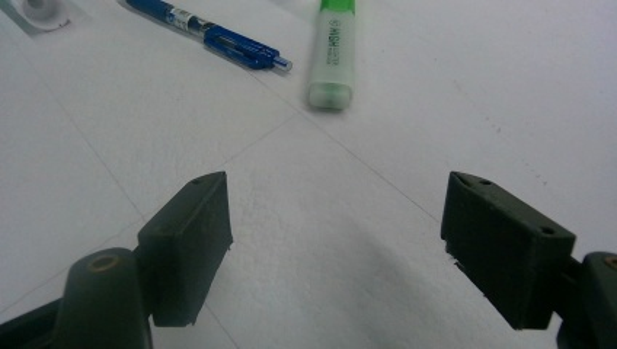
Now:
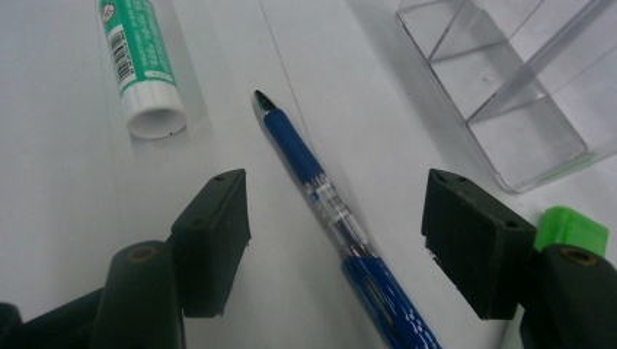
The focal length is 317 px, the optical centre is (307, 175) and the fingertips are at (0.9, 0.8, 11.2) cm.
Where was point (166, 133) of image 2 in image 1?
[56, 24]
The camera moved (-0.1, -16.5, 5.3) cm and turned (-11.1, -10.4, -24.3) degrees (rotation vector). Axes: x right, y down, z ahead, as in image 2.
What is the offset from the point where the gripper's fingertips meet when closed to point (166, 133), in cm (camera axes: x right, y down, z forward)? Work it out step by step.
Match in image 1: (56, 24)
Lens distortion: small
With the camera's turn undone = (56, 24) rotated by (11.1, 10.4, 24.3) degrees = (205, -124)
Disparity in y = -124 - 133 = -257 px
Pixels from centre = -124 - 175 = -299 px
Depth = (focal length · move down - pixels from centre · move ahead) / disparity = (317 · (-16.5) - (-299) · 5.3) / (-257) = (-5230.5 - (-1584.7)) / (-257) = -3645.8 / (-257) = 14.2 cm
Right of the camera = (x - centre x) · depth / focal length = (166 - 307) · 14.2 / 317 = -6.3 cm
Down from the camera = (y - centre y) · depth / focal length = (133 - 175) · 14.2 / 317 = -1.9 cm
From the fingertips = (right, down, depth) - fingertips = (-6.3, -1.9, 14.2) - (0.9, 0.8, 11.2) = (-7.2, -2.7, 3.0) cm
If I closed now, would that point be between the fingertips? no
